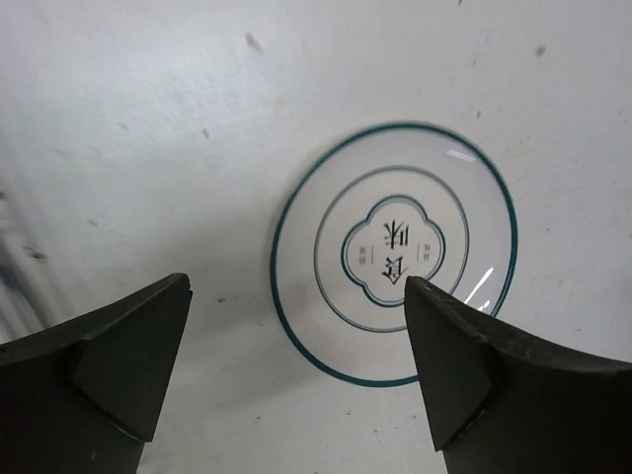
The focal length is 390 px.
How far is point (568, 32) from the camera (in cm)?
27.8
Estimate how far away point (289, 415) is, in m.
0.281
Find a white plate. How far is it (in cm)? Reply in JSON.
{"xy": [405, 199], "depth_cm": 26.9}
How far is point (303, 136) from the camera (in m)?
0.245
